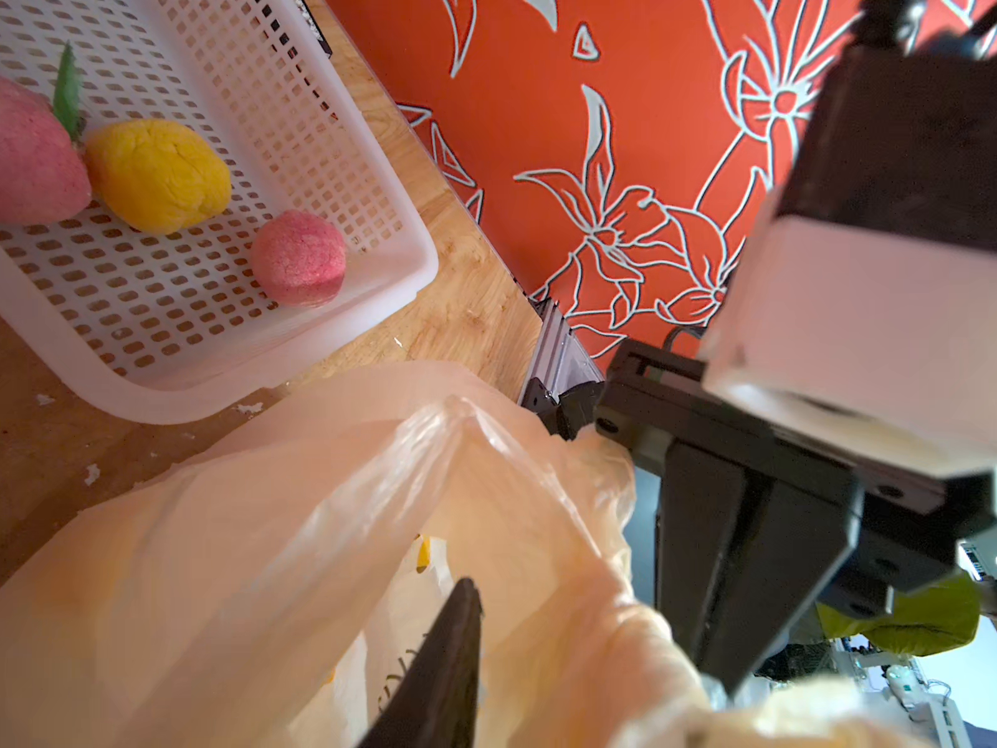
depth of the white basket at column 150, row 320
Answer in a sentence.
Seen from the camera, the white basket lies at a depth of 27.1 centimetres.

In the photo, does the yellow fruit appear to the left of the hand?
Yes.

Right or left: which way to slide the gripper toward the white basket? Answer in a sentence.
In this image, the white basket sits on the gripper's left.

What's the remaining forward stroke to the yellow fruit? Answer in a sentence.
The gripper's remaining advance to be level with the yellow fruit is 21.0 centimetres.

